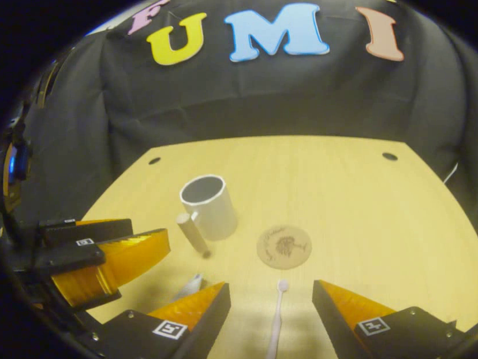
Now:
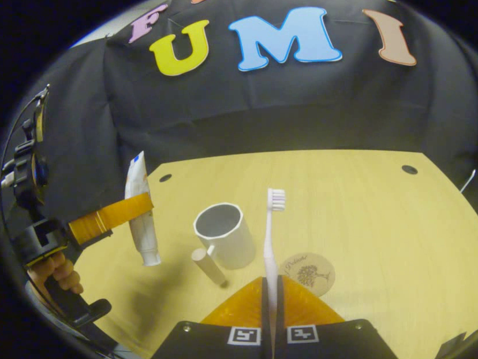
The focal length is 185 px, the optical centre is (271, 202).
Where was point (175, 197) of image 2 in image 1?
[163, 179]
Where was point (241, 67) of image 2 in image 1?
[232, 58]
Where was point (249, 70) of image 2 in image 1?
[240, 61]
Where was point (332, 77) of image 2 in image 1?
[319, 69]
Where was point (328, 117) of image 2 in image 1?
[314, 106]
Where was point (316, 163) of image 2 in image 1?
[299, 148]
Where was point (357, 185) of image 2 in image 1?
[337, 168]
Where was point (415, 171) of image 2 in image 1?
[395, 158]
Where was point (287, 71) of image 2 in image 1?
[276, 62]
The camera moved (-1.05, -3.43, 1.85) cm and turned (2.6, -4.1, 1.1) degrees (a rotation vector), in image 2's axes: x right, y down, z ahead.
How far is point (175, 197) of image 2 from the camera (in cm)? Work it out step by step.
Match in image 1: (163, 179)
Lens distortion: too large to triangulate
Estimated depth ≈ 46.2 cm
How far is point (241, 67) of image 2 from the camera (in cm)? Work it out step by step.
Match in image 1: (232, 58)
Lens distortion: too large to triangulate
Estimated depth ≈ 49.6 cm
